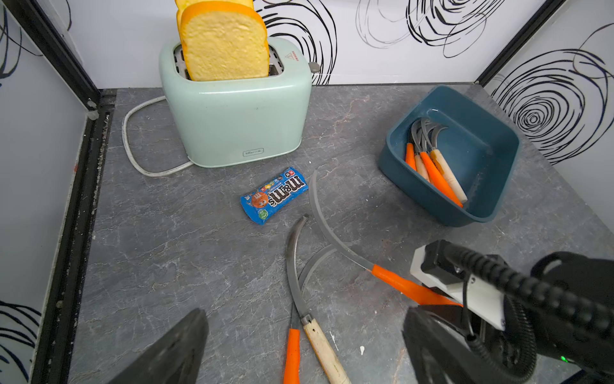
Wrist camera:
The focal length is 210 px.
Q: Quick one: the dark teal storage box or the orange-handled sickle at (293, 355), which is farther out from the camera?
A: dark teal storage box
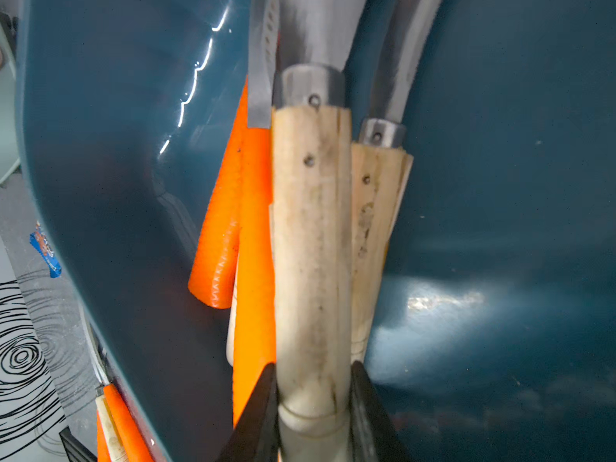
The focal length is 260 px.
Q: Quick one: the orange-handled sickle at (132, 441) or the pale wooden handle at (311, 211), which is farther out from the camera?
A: orange-handled sickle
